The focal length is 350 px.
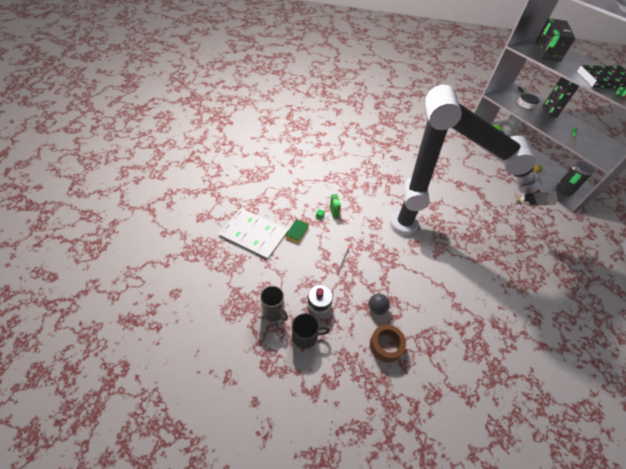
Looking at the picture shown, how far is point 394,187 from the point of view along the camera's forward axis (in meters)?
1.620

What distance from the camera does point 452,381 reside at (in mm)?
1104

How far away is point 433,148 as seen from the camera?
3.674ft

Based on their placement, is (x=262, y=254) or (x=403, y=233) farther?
(x=403, y=233)

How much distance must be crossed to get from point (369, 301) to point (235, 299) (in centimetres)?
47.2

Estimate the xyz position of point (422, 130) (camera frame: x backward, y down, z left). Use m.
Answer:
(-1.900, -0.566, -0.594)

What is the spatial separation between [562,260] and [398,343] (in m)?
0.812

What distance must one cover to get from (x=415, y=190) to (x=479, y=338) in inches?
21.90

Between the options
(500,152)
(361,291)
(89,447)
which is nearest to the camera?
(89,447)

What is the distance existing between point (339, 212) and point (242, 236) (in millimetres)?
412

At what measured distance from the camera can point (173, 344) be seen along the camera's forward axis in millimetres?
1124

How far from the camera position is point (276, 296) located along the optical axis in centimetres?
119.9

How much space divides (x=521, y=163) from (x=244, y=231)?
1.014 m

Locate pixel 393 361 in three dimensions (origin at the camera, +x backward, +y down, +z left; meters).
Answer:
(-1.129, 0.413, -0.260)

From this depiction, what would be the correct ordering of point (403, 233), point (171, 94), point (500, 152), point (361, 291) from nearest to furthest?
1. point (500, 152)
2. point (361, 291)
3. point (403, 233)
4. point (171, 94)

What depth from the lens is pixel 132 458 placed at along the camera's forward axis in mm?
931

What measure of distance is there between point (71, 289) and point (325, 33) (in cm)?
235.1

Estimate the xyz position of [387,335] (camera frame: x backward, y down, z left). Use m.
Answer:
(-1.182, 0.343, -0.253)

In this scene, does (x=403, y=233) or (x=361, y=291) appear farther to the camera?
(x=403, y=233)

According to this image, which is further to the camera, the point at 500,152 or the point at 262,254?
the point at 262,254

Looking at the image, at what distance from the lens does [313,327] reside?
1175mm

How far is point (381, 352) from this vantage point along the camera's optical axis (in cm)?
109.7

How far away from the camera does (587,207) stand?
1.608 m
